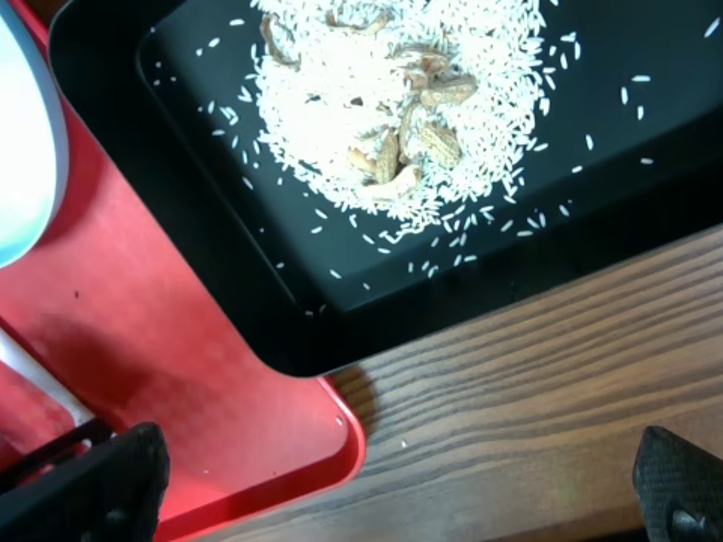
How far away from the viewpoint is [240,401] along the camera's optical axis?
32.0 centimetres

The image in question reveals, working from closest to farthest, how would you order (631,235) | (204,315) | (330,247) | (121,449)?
(121,449)
(631,235)
(330,247)
(204,315)

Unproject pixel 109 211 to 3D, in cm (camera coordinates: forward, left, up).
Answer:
(28.0, 13.8, 3.3)

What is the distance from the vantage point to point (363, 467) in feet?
1.06

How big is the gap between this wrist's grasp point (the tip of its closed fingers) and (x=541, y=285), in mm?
133

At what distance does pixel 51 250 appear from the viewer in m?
0.30

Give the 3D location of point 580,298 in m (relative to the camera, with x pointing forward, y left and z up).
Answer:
(0.237, -0.110, -0.014)

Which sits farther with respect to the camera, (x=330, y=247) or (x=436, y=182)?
(x=330, y=247)

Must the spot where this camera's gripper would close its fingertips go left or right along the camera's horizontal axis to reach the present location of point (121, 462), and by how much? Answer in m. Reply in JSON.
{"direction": "left", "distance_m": 0.047}

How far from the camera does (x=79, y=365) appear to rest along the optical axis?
1.118ft

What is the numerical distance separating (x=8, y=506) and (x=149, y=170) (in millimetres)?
188

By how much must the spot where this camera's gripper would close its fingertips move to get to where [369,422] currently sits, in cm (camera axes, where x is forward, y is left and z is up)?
(21.2, 0.2, -6.0)

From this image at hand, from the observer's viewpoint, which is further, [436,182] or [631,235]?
[436,182]

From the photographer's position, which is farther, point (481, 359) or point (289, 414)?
point (289, 414)

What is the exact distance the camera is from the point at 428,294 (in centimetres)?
24.6

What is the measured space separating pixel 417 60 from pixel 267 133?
0.08 metres

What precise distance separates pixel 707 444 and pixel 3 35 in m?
0.42

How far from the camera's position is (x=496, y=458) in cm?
29.5

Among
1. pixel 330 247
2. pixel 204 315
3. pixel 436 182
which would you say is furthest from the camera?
pixel 204 315

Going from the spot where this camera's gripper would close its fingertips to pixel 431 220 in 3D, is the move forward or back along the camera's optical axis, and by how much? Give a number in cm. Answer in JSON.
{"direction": "forward", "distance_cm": 14.1}

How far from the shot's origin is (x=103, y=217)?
0.926 ft

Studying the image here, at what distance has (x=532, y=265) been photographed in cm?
21.7

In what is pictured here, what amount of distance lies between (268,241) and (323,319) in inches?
2.06

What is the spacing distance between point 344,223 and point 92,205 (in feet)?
0.47

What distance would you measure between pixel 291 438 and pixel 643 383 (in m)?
0.22

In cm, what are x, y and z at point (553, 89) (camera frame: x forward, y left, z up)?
(19.8, -8.0, 7.6)

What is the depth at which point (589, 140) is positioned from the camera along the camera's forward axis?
203 millimetres
